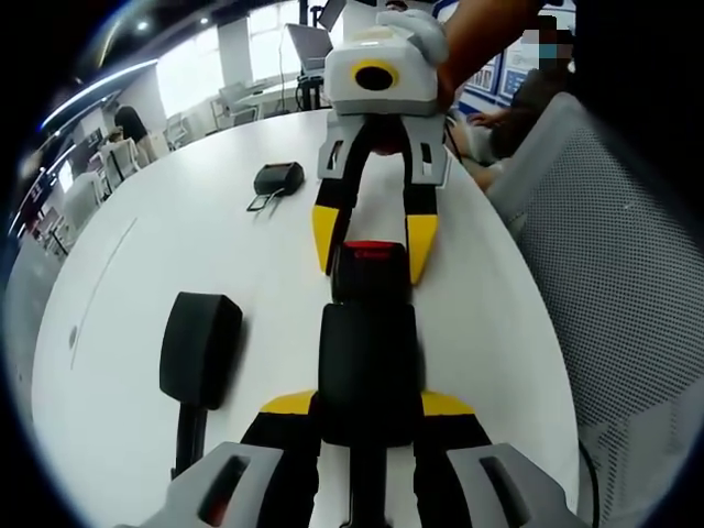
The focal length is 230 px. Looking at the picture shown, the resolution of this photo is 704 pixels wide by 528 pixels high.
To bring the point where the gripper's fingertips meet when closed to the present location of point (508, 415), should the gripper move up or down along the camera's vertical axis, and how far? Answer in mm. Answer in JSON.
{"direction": "down", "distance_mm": 26}

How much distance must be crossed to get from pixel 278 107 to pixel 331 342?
106.26 inches

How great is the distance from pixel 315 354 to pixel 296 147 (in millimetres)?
333

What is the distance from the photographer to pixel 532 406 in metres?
0.107

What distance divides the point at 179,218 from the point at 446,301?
1.084 ft

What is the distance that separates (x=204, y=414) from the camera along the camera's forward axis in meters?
0.108

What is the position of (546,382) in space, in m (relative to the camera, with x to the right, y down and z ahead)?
(0.131, 0.072, 0.115)

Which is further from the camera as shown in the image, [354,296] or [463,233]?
[463,233]

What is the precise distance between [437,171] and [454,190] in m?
0.111

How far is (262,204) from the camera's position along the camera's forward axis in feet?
0.761

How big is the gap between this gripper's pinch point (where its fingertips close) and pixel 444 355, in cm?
5.3

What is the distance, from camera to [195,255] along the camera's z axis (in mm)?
191

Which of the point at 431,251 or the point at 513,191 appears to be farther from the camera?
the point at 513,191

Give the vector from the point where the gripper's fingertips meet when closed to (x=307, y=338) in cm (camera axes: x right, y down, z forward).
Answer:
(-3.8, -2.2, 2.8)

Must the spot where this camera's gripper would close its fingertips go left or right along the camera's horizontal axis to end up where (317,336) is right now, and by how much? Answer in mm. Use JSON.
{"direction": "left", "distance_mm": 32}

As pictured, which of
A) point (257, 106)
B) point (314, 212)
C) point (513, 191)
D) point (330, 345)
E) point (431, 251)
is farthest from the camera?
point (257, 106)

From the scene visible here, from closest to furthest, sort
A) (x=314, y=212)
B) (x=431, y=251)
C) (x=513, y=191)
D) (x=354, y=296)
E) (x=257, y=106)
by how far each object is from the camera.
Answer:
(x=354, y=296) → (x=314, y=212) → (x=431, y=251) → (x=513, y=191) → (x=257, y=106)

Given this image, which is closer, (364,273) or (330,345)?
(330,345)

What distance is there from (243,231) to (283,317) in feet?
0.365

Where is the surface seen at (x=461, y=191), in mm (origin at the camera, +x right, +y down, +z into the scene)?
(116, -103, 239)

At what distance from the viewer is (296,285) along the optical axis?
0.167 m

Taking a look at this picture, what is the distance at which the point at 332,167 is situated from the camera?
16.4 cm

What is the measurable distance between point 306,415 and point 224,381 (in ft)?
0.277

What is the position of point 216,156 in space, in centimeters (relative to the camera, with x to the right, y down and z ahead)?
(-29.7, -25.3, 35.7)

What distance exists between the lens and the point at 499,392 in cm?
11.6

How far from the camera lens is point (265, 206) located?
0.222m

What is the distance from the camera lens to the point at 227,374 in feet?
0.416
